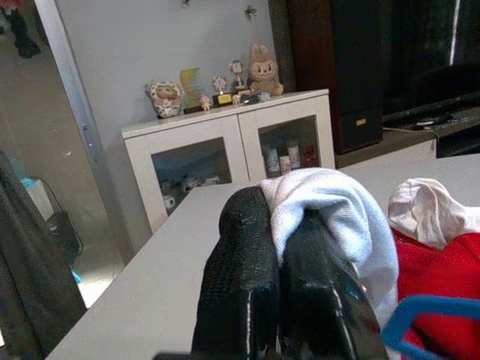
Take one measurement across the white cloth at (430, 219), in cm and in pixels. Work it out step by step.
True size ≈ 6.8 cm
Opposite edges: (418, 240), (448, 192)
Apparent size = √((448 - 418)² + (240 - 192)²) = 57 px
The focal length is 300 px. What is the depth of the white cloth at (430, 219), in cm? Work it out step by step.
Depth = focal length · true size / apparent size = 300 · 6.8 / 57 = 35.8 cm
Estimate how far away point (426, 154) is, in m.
1.423
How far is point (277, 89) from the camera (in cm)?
139.4
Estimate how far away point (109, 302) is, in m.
0.425
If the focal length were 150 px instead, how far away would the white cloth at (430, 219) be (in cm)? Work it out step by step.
Depth = focal length · true size / apparent size = 150 · 6.8 / 57 = 17.9 cm
